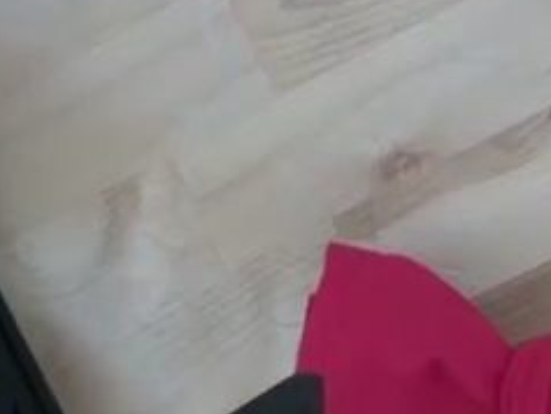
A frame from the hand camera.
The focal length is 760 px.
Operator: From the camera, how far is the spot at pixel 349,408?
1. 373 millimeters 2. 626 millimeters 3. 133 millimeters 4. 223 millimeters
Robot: 4. 223 millimeters
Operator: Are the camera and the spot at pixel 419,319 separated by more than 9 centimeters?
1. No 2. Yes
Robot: 2. Yes
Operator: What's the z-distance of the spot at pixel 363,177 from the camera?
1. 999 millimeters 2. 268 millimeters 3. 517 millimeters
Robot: 2. 268 millimeters
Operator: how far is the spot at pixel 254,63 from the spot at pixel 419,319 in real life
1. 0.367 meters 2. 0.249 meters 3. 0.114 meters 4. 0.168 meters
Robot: 3. 0.114 meters
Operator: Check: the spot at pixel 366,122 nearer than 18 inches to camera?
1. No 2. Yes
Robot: 2. Yes
